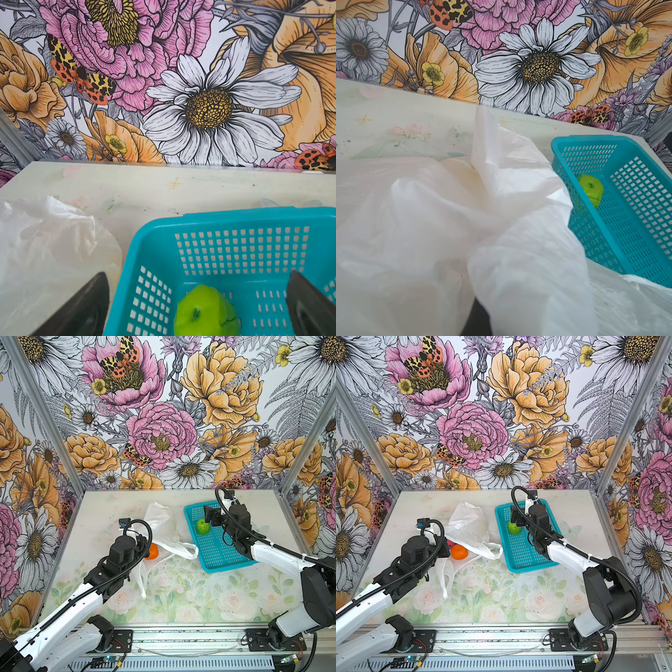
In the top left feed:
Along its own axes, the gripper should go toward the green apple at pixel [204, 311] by 0 in right and 5 in down.
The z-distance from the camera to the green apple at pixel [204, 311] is 8 in.
